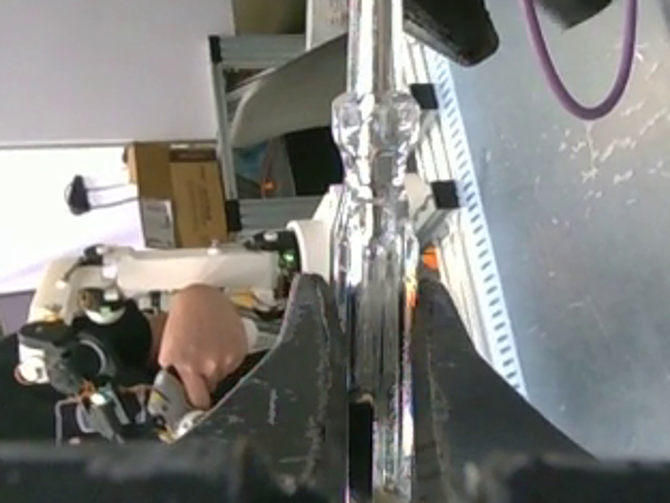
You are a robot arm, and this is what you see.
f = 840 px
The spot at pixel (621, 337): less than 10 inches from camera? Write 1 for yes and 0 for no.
0
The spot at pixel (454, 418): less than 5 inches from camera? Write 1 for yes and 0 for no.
1
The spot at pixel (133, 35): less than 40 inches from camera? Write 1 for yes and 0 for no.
0
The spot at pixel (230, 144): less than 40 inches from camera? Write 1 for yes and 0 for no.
0
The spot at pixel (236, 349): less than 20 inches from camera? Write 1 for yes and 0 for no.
0
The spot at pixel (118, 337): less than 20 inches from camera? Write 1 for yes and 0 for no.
0
